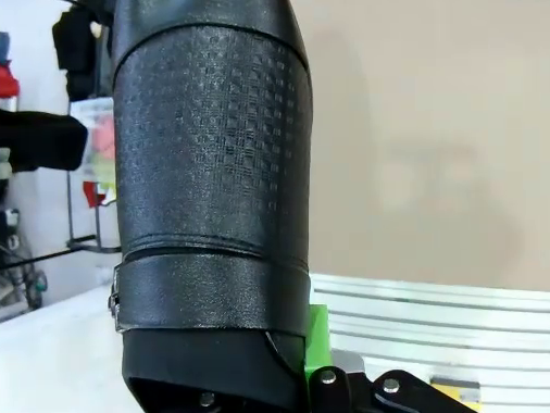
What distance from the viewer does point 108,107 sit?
1.424 meters

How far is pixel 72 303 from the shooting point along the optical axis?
141.5 cm

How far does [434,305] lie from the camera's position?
494 mm

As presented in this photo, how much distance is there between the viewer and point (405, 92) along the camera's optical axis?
347 mm

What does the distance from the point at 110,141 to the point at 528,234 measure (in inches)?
56.85

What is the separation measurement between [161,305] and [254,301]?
26 millimetres

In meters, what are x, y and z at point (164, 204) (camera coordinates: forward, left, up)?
(0.108, 0.031, 0.001)

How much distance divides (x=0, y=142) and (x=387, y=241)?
1151mm

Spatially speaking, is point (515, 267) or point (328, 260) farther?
point (328, 260)

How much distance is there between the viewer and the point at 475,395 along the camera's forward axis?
451mm

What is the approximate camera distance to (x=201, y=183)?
0.107m

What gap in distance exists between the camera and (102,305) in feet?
4.696

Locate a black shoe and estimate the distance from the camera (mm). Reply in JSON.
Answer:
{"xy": [210, 149], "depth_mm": 108}

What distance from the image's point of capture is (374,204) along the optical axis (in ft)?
1.217

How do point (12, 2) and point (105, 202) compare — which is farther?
point (12, 2)

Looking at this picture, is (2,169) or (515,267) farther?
(2,169)

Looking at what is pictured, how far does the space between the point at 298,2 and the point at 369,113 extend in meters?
0.140

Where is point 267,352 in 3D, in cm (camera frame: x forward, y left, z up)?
(10.3, 0.2, -4.0)
